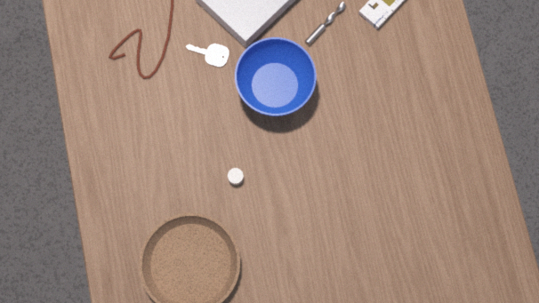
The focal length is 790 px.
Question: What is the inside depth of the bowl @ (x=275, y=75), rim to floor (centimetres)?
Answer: 4

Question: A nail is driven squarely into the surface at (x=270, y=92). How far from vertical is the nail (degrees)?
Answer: 0

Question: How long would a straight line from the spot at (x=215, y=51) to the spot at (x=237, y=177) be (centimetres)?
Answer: 17

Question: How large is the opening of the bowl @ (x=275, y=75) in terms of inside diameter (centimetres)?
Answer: 9

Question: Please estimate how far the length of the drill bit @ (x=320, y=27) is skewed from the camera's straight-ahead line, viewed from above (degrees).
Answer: 38

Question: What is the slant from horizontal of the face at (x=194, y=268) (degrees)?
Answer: 0

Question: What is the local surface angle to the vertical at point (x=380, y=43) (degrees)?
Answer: 90

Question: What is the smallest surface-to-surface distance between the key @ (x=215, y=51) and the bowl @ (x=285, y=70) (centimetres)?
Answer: 3

